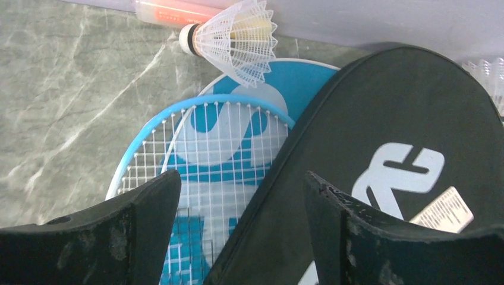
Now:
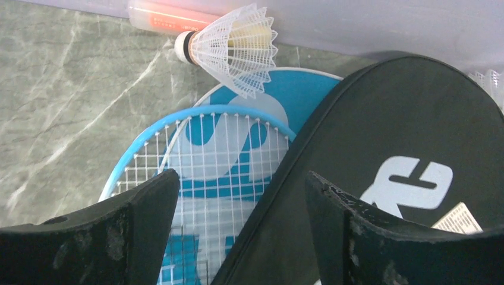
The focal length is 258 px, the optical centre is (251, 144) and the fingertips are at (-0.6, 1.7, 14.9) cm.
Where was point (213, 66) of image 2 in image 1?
[217, 57]
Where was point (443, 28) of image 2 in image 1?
[436, 19]
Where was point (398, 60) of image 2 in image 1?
[392, 51]
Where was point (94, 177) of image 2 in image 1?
[105, 163]
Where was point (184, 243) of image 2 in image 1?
[190, 223]
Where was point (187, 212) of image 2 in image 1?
[193, 195]
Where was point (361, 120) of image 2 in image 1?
[356, 109]
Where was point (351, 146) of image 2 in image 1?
[347, 133]
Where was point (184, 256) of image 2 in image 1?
[190, 236]
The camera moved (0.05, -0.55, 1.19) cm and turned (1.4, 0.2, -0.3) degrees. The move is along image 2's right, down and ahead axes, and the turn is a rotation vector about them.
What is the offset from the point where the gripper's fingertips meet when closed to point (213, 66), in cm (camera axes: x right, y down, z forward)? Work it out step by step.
Match in image 1: (217, 57)
Lens distortion: small
With the camera's turn undone = (217, 57) rotated by (-1.4, -0.2, 0.3) degrees = (217, 64)
Parallax in x = 217 − 213 = 4 px, too small to triangulate
Estimated depth ≈ 19.7 cm
Right of the camera = (x − centre x) × depth ÷ focal length = (213 − 251) × 19.7 ÷ 258 = -2.9 cm
Down from the camera = (y − centre y) × depth ÷ focal length = (66 − 144) × 19.7 ÷ 258 = -6.0 cm
From the fingertips = (right, down, depth) − fingertips = (-2.9, -6.0, 19.7) − (-0.6, 1.7, 14.9) = (-2.3, -7.7, 4.8) cm
Would closing now pinch that exact spot? no
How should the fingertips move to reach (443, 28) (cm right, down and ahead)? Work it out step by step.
Match in image 1: (436, 19)
Lens distortion: small
With the camera's turn undone = (436, 19) rotated by (-1.4, -0.2, 0.3) degrees = (433, 28)
Parallax in x = 433 − 443 = -10 px
Pixels from centre = 433 − 251 = 182 px
Depth = (focal length × move right − pixels from centre × move ahead) ÷ parallax = (258 × 0.05 − 182 × 1.19) ÷ (-10) = (12.9 − 216.58) ÷ (-10) = -203.68 ÷ (-10) = 20.4 cm
Right of the camera ≈ 15.4 cm
Down from the camera ≈ -9.3 cm
From the fingertips = (right, down, depth) − fingertips = (15.4, -9.3, 20.4) − (-0.6, 1.7, 14.9) = (16.0, -11.0, 5.5) cm
Would closing now pinch that exact spot? no
